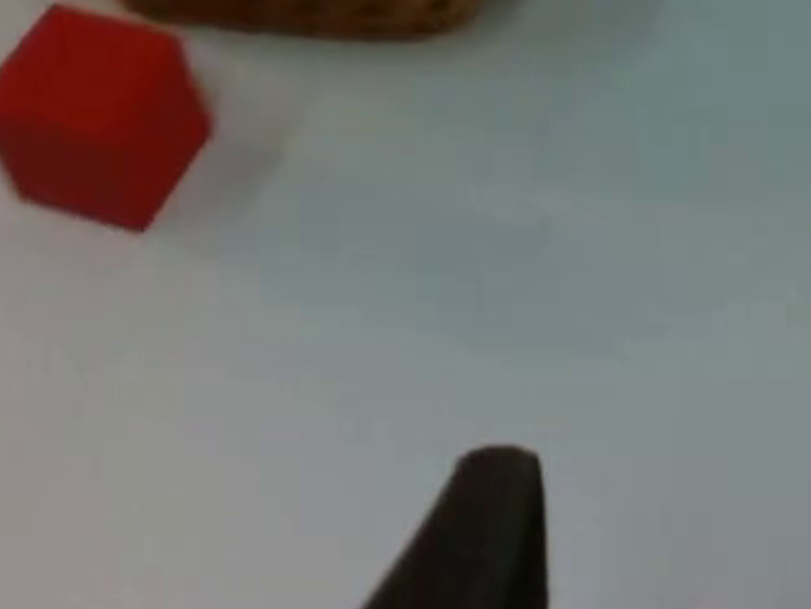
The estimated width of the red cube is 6.5 centimeters.
